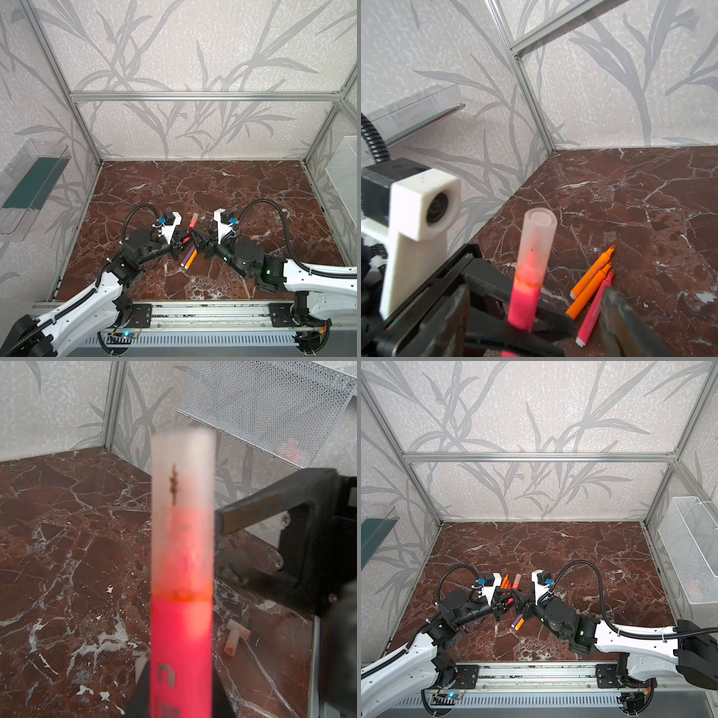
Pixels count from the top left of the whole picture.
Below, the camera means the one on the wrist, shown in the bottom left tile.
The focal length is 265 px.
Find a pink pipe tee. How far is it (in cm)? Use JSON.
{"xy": [232, 641], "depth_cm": 38.6}
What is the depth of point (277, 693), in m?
0.35
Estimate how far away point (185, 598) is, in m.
0.06
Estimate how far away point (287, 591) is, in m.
0.13
